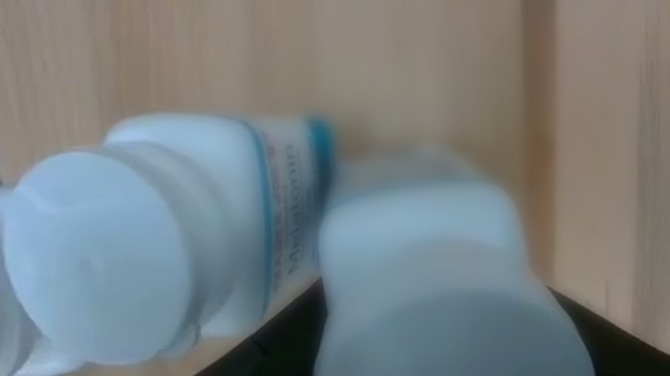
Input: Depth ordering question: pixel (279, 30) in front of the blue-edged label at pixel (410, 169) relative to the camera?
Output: No.
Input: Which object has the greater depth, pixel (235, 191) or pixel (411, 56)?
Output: Pixel (411, 56).
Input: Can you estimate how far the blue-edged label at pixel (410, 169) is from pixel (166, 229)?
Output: 5.0 centimeters.
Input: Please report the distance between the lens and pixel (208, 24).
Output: 16.7 centimeters.
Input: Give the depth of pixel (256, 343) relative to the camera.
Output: 7.3 centimeters.
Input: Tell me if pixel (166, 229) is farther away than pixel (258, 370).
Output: Yes.
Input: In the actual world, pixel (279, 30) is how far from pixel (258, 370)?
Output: 12.1 centimeters.
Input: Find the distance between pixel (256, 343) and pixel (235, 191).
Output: 3.9 centimeters.
